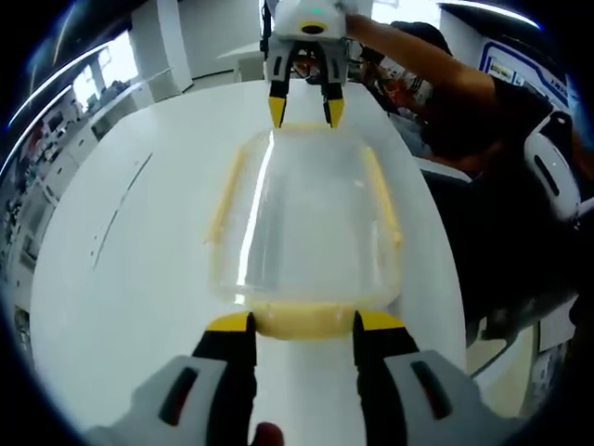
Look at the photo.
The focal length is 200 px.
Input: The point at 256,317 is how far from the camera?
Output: The camera's distance to the point at 256,317 comes out to 4.4 inches.
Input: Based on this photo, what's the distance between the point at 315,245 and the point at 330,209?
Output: The estimated distance from the point at 330,209 to the point at 315,245 is 2.2 inches.
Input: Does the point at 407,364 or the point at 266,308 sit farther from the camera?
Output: Between the point at 407,364 and the point at 266,308, the object deeper in the scene is the point at 266,308.
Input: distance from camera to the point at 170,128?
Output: Looking through the camera, the point at 170,128 is about 16.1 inches away.
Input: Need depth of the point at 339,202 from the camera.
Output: Relative to the camera, the point at 339,202 sits at a depth of 10.0 inches.
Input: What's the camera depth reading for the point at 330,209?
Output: The camera's distance to the point at 330,209 comes out to 9.8 inches.
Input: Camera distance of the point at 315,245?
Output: From the lens, the point at 315,245 is about 8.7 inches away.
